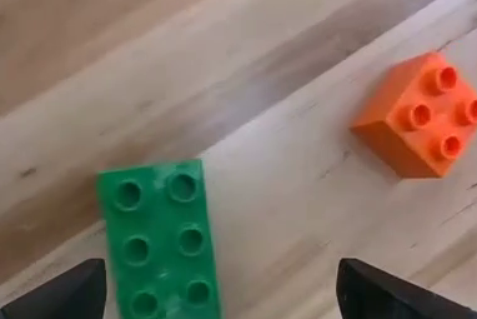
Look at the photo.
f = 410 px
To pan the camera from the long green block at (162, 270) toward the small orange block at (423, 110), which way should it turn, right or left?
Right.

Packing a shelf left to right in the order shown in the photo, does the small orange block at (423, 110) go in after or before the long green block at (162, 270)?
After.

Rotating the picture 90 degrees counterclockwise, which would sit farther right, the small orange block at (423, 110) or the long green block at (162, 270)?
The long green block.

